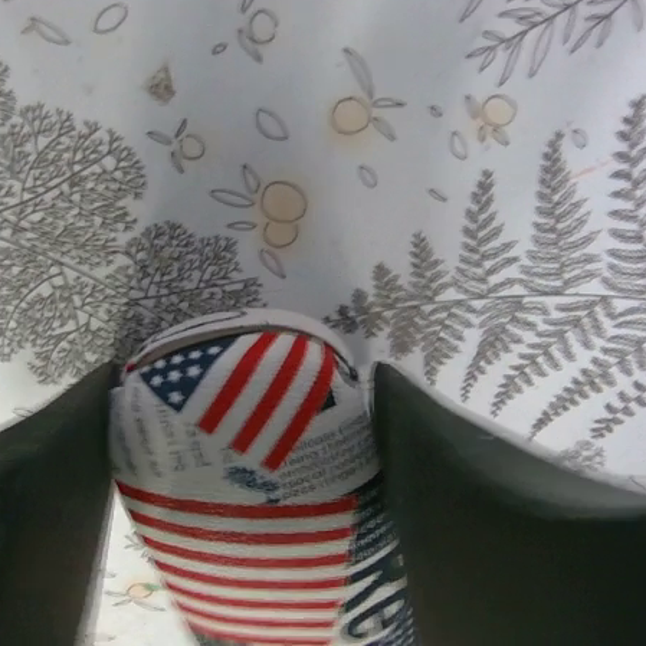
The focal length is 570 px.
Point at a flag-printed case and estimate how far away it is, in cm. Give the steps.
Pixel: (240, 438)
Opposite edges: (132, 521), (378, 464)
Size in pixels = √((378 - 132)² + (521 - 464)²) = 253 px
Real size ≈ 5.8 cm
Depth = focal length × real size / size in pixels = 570 × 5.8 / 253 = 13.1 cm
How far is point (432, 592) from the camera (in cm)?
9.3
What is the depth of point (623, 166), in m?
0.135
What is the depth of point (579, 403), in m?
0.171
